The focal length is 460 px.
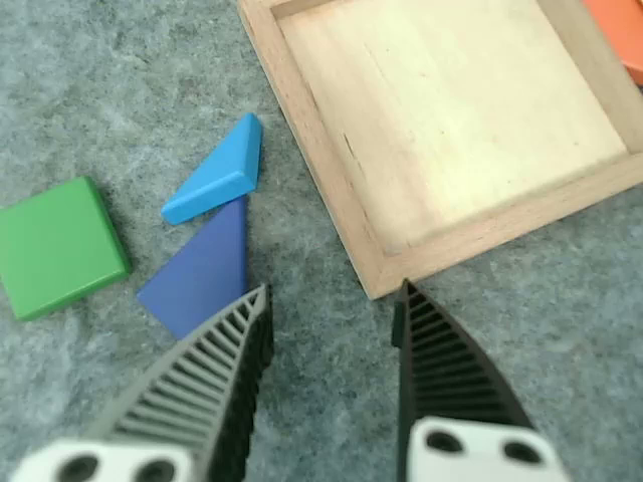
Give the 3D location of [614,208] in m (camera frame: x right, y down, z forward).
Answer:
(0.113, -0.010, 0.170)

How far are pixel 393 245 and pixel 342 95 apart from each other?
0.201 ft

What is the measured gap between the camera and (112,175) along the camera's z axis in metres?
0.161

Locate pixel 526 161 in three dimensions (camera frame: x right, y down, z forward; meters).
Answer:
(0.083, -0.029, 0.177)

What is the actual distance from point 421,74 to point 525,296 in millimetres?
93

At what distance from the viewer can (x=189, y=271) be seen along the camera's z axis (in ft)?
0.473

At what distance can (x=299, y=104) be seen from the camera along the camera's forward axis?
0.161 m

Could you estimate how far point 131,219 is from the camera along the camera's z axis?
15.9cm

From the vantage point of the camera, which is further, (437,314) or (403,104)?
(403,104)

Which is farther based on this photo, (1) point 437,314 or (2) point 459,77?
(2) point 459,77

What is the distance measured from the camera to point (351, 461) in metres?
0.150

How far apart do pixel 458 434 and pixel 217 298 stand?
0.084 m

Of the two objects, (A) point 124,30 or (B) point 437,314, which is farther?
(A) point 124,30

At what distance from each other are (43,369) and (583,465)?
0.599 feet

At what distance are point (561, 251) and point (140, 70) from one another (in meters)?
0.167

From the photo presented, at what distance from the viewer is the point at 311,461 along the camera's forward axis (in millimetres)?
149

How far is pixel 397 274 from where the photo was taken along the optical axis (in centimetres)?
15.5

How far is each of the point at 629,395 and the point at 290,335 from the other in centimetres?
12.1

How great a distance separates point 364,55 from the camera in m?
0.180

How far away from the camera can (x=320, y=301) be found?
158mm

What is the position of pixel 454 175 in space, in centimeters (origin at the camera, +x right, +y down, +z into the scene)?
(5.5, -2.3, 17.4)
